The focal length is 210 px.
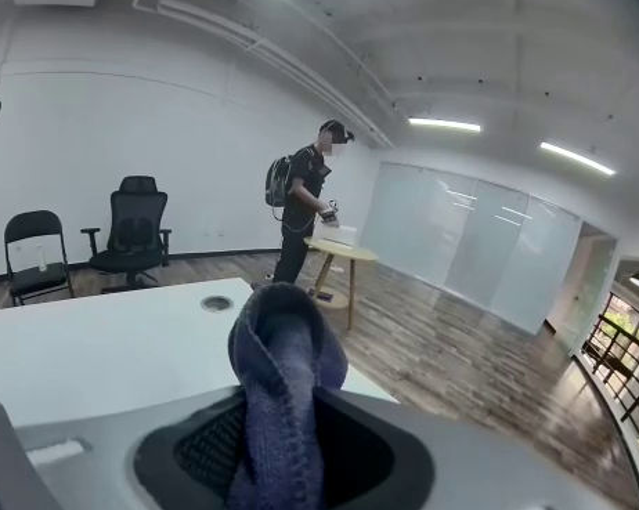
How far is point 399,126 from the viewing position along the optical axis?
13.407ft

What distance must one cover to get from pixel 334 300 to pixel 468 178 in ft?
11.670

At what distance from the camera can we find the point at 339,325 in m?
1.699

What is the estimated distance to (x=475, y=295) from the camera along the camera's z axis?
11.025 ft

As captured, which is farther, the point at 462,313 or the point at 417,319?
the point at 462,313

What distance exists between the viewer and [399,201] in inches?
165.21

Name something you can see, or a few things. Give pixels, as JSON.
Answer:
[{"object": "cloth", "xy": [277, 409]}]

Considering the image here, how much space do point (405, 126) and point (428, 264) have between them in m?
2.792

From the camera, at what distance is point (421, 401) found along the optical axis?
106.6cm

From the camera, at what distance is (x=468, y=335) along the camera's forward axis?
2.137 meters

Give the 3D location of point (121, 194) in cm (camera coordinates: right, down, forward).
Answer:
(-154.8, -56.5, 124.7)

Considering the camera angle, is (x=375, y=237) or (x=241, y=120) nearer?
(x=241, y=120)

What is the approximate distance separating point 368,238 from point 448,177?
6.456ft

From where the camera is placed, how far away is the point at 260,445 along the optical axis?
61mm

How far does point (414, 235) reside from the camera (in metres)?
4.038

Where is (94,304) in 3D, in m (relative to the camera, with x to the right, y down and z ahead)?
(-0.392, 0.071, 0.238)

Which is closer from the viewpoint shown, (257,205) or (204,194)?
(204,194)

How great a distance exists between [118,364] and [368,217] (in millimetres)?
4726
